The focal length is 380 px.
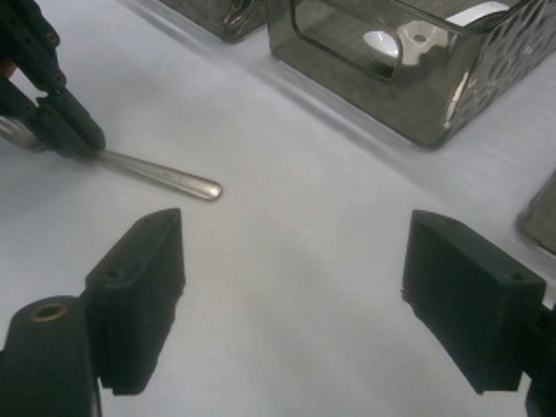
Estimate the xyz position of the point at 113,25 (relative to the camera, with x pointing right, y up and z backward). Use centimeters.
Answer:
(-14.8, 16.5, -33.2)

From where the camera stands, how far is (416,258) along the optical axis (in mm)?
97

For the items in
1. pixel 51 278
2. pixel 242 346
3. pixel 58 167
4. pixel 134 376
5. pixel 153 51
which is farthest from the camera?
pixel 153 51

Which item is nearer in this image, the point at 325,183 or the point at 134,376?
the point at 134,376

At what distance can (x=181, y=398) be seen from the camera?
0.521 ft

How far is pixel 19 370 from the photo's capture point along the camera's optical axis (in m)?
0.05

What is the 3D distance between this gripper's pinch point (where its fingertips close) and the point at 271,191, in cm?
10.7

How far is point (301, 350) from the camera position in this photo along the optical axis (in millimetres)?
168

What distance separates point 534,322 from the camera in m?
0.07

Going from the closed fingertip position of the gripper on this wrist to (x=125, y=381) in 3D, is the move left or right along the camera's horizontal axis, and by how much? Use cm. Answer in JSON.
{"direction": "left", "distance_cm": 3.2}

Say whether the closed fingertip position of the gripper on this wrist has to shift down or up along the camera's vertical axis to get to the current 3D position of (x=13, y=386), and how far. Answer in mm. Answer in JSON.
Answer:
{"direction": "down", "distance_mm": 17}

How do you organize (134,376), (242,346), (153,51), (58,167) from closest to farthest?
(134,376)
(242,346)
(58,167)
(153,51)

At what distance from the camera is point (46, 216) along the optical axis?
21.8 centimetres

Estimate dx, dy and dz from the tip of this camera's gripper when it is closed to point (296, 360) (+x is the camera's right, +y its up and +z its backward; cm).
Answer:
(0.4, -6.0, -5.3)

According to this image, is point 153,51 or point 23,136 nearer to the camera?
point 23,136

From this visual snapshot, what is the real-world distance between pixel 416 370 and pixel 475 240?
9.9 cm

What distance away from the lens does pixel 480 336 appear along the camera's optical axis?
7.5 cm

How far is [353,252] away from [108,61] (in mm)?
251

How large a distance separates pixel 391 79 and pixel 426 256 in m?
0.15

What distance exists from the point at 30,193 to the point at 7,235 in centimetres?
3.0

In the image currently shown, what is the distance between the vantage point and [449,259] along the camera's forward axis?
8.4cm

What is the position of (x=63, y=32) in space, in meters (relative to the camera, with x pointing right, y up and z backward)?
(-0.194, 0.159, -0.330)

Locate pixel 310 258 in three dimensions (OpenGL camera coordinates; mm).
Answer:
(16, -25, -193)

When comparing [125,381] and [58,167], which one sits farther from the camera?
[58,167]

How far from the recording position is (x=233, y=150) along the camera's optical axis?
239 millimetres

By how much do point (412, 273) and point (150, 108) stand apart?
0.23 meters

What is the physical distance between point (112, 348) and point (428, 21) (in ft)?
0.60
